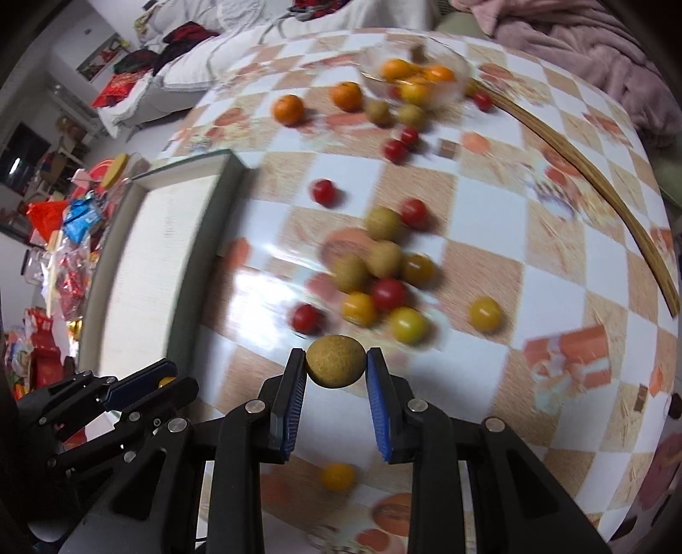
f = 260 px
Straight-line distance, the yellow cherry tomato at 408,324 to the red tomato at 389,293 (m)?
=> Looks like 0.023m.
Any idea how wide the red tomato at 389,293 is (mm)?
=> About 22mm, judging by the image.
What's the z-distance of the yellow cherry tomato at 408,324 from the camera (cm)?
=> I'd say 15.4cm.
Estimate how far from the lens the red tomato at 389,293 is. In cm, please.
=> Roughly 16.2cm from the viewpoint.
